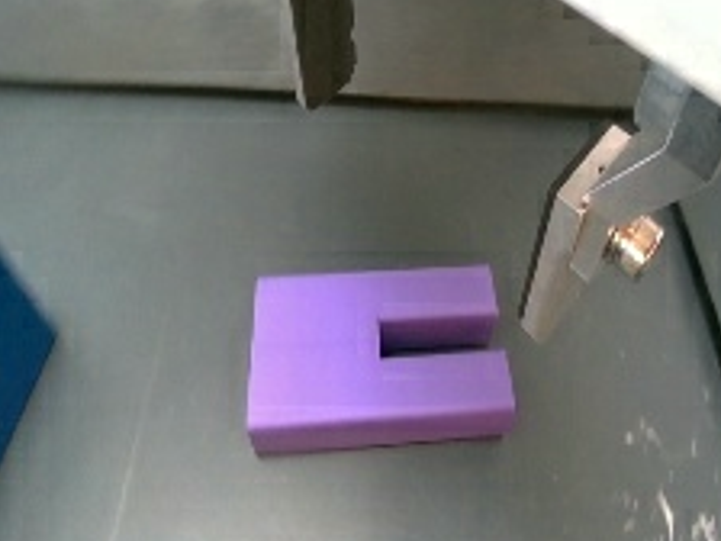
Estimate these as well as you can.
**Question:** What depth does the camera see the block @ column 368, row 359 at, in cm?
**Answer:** Approx. 19.6 centimeters.

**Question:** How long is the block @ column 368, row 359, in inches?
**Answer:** Approx. 3.9 inches.

